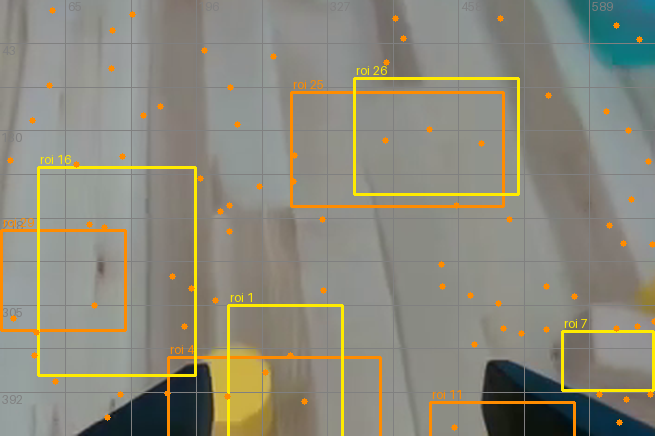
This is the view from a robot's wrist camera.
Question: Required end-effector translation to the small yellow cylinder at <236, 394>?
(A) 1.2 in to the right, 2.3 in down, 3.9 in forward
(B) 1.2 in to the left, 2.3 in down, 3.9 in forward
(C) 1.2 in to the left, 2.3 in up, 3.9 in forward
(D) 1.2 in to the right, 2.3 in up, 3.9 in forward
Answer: B

